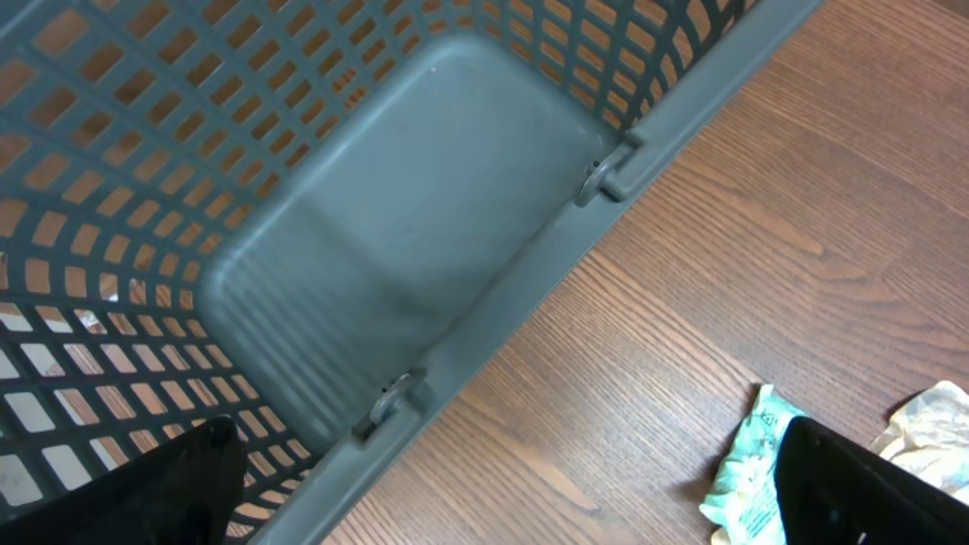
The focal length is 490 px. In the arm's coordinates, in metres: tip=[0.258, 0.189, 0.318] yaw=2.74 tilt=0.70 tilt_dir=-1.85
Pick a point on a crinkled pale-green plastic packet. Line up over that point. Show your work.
Crinkled pale-green plastic packet: pixel (738, 506)
Where the gripper would land: (525, 407)
Gap right in the picture ≈ 0.151 m
Gap up in the picture ≈ -0.065 m
Picture right, in the arm's axes = (cos(yaw), sin(yaw)) = (cos(2.74), sin(2.74)) = (-0.920, 0.391)
Picture up, in the arm's axes = (-sin(yaw), cos(yaw)) = (-0.391, -0.920)
Move = gap right × picture right + gap up × picture up = 0.151 × (-0.920, 0.391) + (-0.065) × (-0.391, -0.920) = (-0.114, 0.119) m
Target = tip + move = (0.258, 0.189) + (-0.114, 0.119) = (0.144, 0.308) m
Length of the move = √((-0.114)² + 0.119²) = 0.165 m
Lined up before the move (within 0.02 m)? 0.165 ≥ 0.02, so no
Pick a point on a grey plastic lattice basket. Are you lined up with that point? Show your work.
Grey plastic lattice basket: pixel (318, 179)
Where the gripper would land: (525, 407)
Gap right in the picture ≈ -0.186 m
Gap up in the picture ≈ 0.200 m
Picture right, in the arm's axes = (cos(yaw), sin(yaw)) = (cos(2.74), sin(2.74)) = (-0.920, 0.391)
Picture up, in the arm's axes = (-sin(yaw), cos(yaw)) = (-0.391, -0.920)
Move = gap right × picture right + gap up × picture up = -0.186 × (-0.920, 0.391) + 0.200 × (-0.391, -0.920) = (0.093, -0.257) m
Target = tip + move = (0.258, 0.189) + (0.093, -0.257) = (0.351, -0.068) m
Length of the move = √(0.093² + (-0.257)²) = 0.273 m
Lined up (within 0.02 m)? 0.273 ≥ 0.02, so no
